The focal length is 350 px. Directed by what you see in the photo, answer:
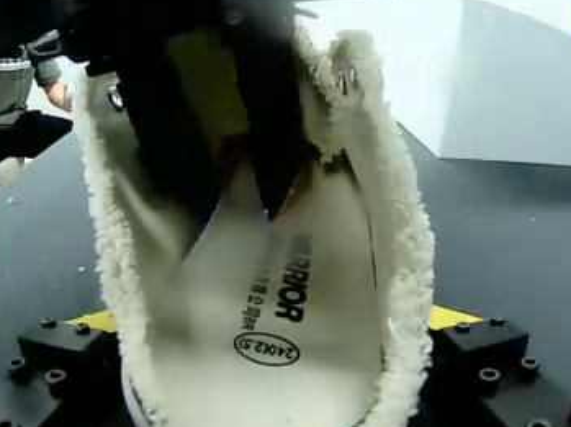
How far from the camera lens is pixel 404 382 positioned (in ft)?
0.223

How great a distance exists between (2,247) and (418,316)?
0.200 m

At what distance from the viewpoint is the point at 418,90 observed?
0.303m

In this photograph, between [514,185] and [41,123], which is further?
[41,123]

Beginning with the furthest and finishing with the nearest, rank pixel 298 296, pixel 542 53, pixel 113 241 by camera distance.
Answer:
pixel 542 53
pixel 298 296
pixel 113 241

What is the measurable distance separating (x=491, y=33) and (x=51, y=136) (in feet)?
4.637

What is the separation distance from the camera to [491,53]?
225mm

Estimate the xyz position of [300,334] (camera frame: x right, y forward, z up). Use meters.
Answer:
(0.004, 0.097, -0.036)

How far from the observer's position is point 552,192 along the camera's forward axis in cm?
23.3

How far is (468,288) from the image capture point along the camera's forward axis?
144 mm

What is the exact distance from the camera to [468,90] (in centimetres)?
24.5

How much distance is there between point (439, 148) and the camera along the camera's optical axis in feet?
0.899

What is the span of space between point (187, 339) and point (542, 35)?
34.4 centimetres

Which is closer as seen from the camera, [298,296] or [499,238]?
[298,296]

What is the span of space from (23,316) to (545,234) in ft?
0.954

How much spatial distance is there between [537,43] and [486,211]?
0.567 ft

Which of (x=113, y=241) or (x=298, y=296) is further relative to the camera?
(x=298, y=296)

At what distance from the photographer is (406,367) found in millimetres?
70

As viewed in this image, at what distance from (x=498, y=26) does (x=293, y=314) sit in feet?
0.893

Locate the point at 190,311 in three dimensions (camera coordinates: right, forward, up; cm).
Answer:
(-2.9, 10.1, -3.1)

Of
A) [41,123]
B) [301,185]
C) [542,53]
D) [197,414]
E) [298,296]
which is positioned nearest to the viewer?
[197,414]

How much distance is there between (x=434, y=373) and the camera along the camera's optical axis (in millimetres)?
78

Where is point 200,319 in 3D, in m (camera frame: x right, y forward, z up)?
(-0.026, 0.099, -0.033)
